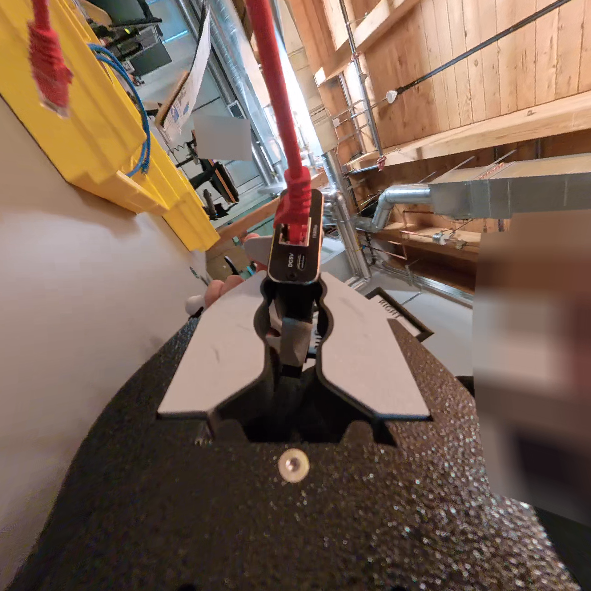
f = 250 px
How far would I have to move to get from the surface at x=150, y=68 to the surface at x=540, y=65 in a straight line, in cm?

604.5 cm

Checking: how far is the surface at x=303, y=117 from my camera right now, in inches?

135.9 in

